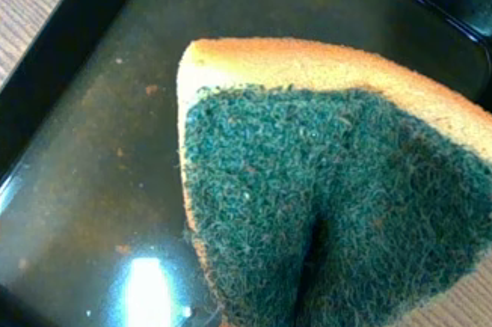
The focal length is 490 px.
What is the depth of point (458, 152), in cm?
6.8
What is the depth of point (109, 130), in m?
0.253
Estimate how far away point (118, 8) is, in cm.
24.8
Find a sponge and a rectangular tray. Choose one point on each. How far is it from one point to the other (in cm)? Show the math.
Sponge: pixel (359, 181), depth ≈ 7.3 cm
Rectangular tray: pixel (41, 282), depth ≈ 25.6 cm
Offset across the image ≈ 15.6 cm
Depth offset = 25.6 − 7.3 = 18.3 cm
Total distance = √(offset across the image² + depth offset²) = √(15.6² + 18.3²) = 24.0 cm
